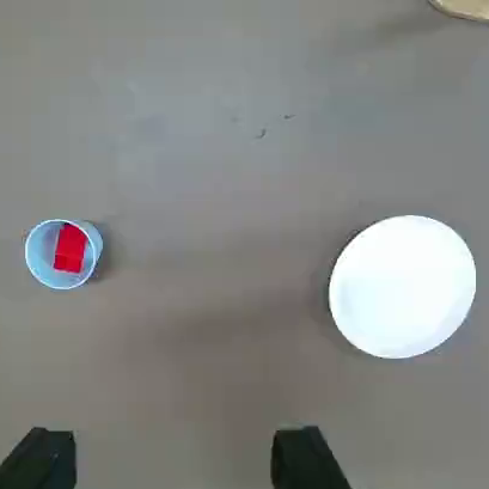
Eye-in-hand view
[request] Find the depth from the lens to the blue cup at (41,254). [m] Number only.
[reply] 0.524
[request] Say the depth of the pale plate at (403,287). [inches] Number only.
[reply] 23.0
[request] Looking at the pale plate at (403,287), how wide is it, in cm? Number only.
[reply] 18.4
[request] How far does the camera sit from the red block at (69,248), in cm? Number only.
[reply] 53.4
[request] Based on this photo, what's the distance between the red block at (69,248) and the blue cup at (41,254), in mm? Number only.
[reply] 32
